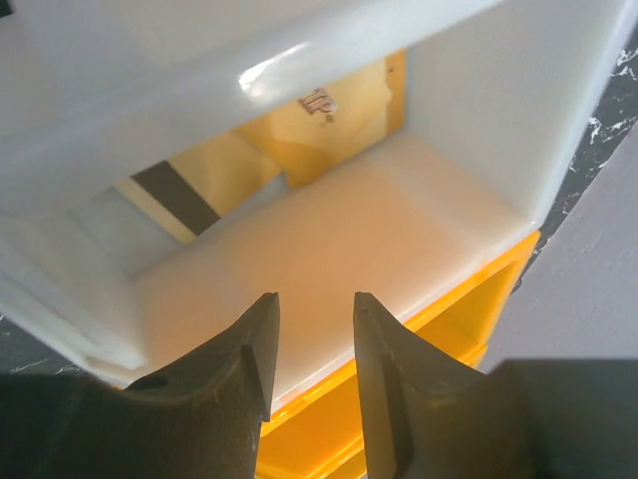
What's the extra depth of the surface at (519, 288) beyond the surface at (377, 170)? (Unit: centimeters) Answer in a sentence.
The surface at (519, 288) is more remote from the camera than the surface at (377, 170) by 34.9 cm.
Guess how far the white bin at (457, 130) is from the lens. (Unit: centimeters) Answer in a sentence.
The distance between the camera and the white bin at (457, 130) comes out to 17.7 cm.
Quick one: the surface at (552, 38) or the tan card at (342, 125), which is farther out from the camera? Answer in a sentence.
Between the tan card at (342, 125) and the surface at (552, 38), the greater distance from the camera belongs to the tan card at (342, 125).
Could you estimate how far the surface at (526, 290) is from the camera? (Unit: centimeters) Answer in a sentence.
Along the camera's viewing axis, the surface at (526, 290) is 53.7 cm out.
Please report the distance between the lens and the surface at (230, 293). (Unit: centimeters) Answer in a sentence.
The surface at (230, 293) appears at a camera distance of 16.4 cm.
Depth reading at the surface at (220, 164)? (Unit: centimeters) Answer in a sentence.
Seen from the camera, the surface at (220, 164) lies at a depth of 16.3 cm.
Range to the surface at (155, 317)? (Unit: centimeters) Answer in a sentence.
The depth of the surface at (155, 317) is 16.1 cm.
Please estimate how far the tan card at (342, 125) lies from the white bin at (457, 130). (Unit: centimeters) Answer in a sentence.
The straight-line distance between the tan card at (342, 125) and the white bin at (457, 130) is 4.7 cm.
